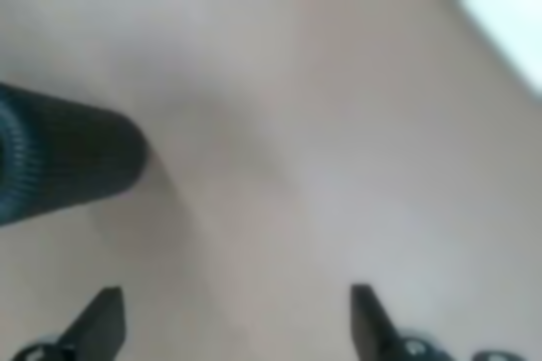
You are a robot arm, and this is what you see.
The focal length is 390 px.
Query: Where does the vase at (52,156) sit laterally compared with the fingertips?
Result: Approximately 5.3 in to the left.
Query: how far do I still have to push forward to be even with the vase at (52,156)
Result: 4.4 in or so.
